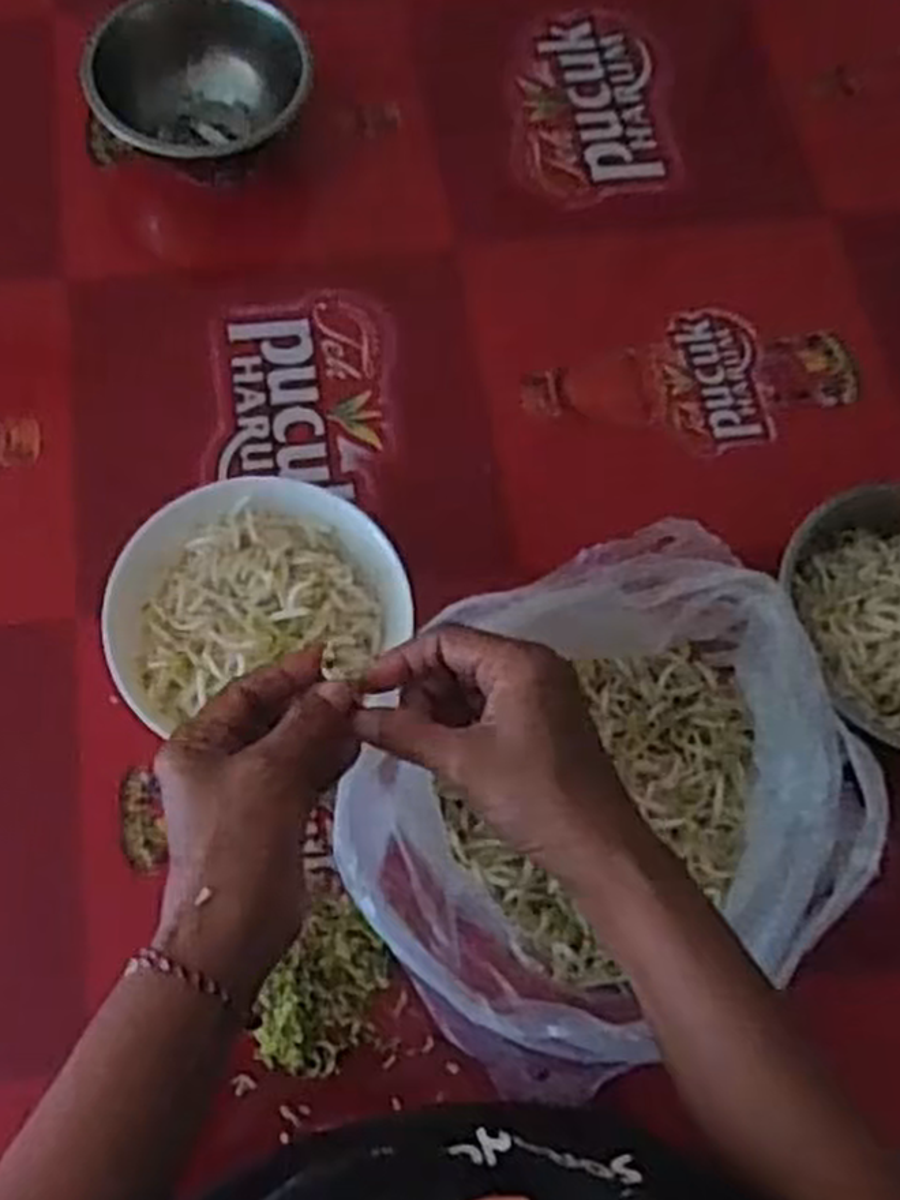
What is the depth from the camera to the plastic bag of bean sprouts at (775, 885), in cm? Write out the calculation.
Opposite edges: (374, 930), (817, 657)
Real size parallel to the image plane ≈ 22.9 cm
Apparent size = √((817 − 374)² + (930 − 657)²) = 520 px
Focal length ≈ 1080 px
Distance = focal length × real size / apparent size = 1080 × 22.9 / 520 = 47.6 cm
